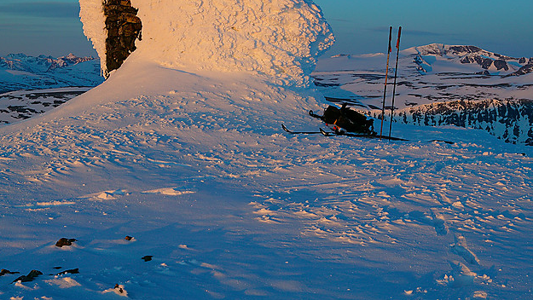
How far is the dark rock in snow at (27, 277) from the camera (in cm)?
510.9
